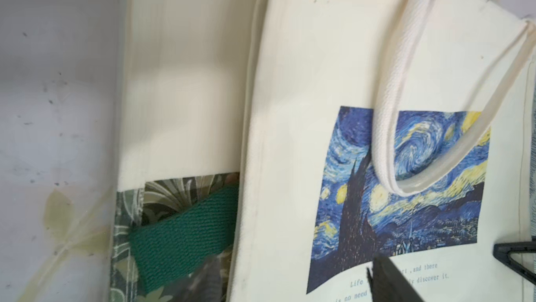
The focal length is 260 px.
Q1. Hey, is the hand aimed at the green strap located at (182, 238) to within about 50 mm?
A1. no

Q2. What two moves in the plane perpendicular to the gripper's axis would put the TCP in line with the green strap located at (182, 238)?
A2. left: 61 mm, down: 29 mm

